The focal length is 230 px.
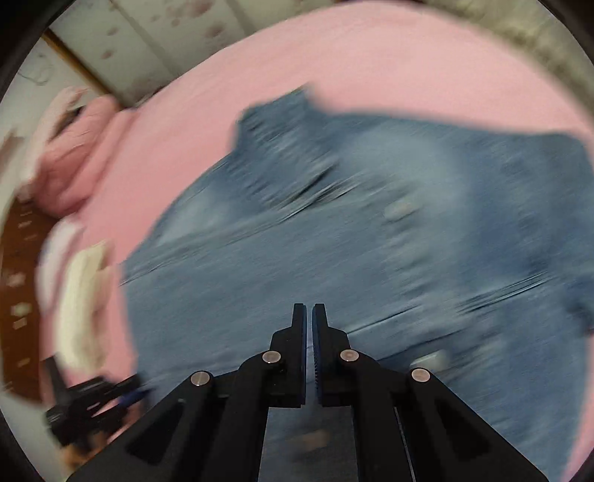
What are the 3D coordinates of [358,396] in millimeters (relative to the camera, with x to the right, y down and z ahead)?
(19, 48, 58)

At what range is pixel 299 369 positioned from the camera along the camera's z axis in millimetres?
76

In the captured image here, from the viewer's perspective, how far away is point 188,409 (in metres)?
0.051

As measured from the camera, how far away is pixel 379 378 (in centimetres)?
6.4

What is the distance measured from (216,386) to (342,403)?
0.047m

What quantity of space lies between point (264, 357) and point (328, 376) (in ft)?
0.083

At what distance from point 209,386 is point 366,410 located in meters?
0.052

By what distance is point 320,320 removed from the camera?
0.107 m

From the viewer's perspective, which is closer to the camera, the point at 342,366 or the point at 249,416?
the point at 249,416

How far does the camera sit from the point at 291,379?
7.1cm

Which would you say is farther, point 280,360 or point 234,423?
point 280,360

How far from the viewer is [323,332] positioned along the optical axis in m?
0.099

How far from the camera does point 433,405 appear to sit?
1.90 inches

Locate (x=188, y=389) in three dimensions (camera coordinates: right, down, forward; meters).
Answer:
(-0.038, 0.051, 0.060)

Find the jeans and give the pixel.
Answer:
[353, 230]

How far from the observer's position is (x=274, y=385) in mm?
68
